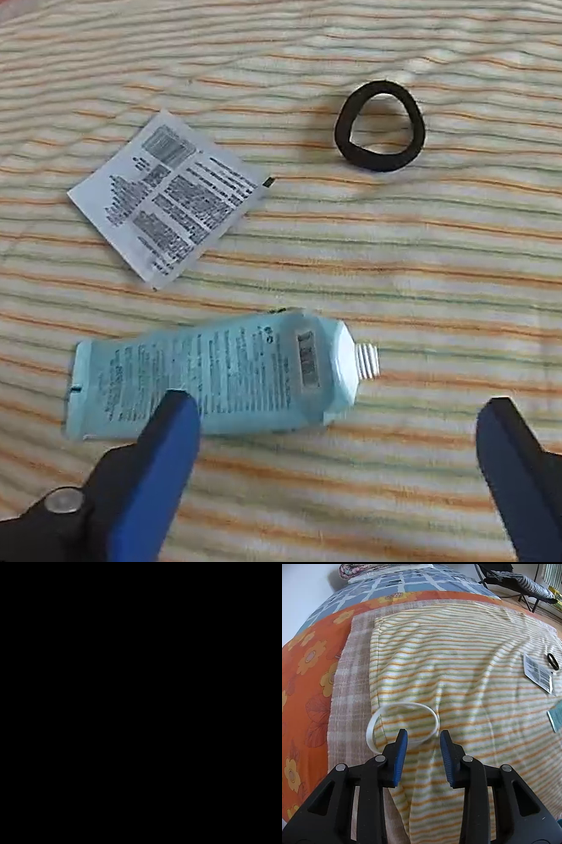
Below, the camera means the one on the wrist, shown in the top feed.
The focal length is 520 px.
Q1. Which is further into the scene, the printed sachet near x=166, y=195 or the striped towel near x=497, y=267?
A1. the printed sachet

Q2. gripper aperture needed for the printed sachet near x=166, y=195 (centimeters)?
A2. 5.9 centimeters

Q3. Depth reading at the light-blue tube near x=234, y=377 (centimeters)?
A3. 15.2 centimeters

Q4. I'd like to know the distance between the light-blue tube near x=234, y=377 and the printed sachet near x=166, y=195. In centimeters, please.
A4. 8.5 centimeters

